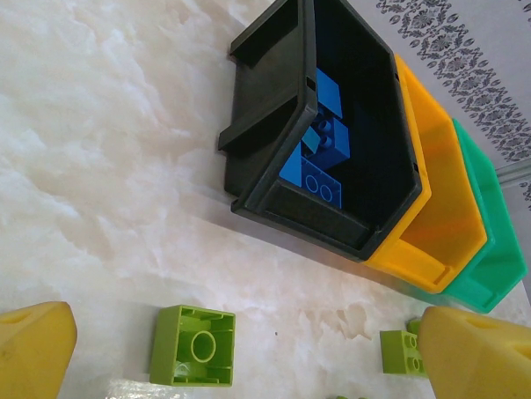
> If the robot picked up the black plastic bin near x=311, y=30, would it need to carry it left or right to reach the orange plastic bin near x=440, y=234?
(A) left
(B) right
(B)
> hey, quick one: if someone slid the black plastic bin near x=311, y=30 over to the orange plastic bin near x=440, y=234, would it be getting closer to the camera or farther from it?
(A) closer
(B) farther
(B)
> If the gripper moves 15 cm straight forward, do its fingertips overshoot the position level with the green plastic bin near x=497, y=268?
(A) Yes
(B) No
(B)
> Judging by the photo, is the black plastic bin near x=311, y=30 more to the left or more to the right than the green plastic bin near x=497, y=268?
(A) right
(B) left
(B)
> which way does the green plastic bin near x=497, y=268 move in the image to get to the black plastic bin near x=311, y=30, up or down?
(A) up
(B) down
(A)
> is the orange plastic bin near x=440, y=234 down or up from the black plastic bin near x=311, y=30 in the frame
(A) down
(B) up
(A)
